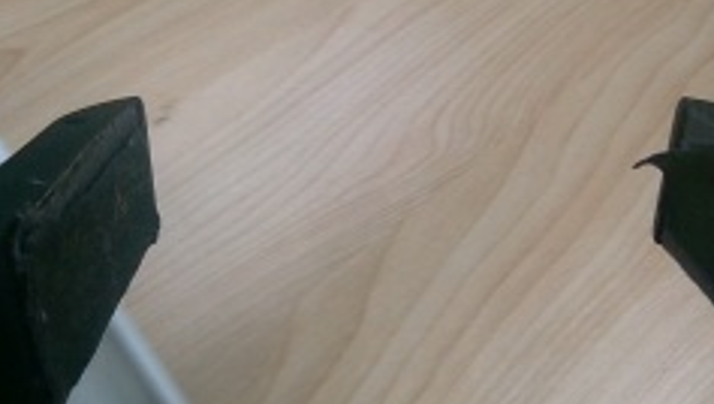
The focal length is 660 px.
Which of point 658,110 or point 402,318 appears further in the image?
point 658,110

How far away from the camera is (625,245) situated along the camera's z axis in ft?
0.897

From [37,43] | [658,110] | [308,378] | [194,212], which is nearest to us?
[308,378]

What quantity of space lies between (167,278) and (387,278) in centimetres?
8.2

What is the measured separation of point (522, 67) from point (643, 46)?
2.68 inches

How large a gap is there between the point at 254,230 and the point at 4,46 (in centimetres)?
13.6

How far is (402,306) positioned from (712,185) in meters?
0.173

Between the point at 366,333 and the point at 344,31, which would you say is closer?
the point at 366,333

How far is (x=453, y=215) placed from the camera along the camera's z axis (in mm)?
269

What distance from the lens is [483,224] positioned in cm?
26.9

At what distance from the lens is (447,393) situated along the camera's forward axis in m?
0.241

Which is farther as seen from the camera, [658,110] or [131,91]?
[658,110]

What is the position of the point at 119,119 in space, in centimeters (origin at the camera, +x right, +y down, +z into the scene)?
(-3.3, -1.2, 9.1)

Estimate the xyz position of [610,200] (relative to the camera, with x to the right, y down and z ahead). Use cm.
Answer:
(10.9, -0.1, 28.2)

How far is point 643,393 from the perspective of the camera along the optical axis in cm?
25.0

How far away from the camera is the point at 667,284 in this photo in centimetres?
26.9

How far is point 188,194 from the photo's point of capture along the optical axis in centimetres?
25.9

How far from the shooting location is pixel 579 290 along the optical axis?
26.3 cm

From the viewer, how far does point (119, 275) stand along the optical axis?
92 mm

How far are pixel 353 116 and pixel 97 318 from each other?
207mm

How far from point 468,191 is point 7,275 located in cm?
22.4

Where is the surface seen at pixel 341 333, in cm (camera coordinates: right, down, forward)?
(-0.5, 4.8, 24.4)

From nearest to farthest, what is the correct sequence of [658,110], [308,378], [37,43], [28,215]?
[28,215], [308,378], [37,43], [658,110]
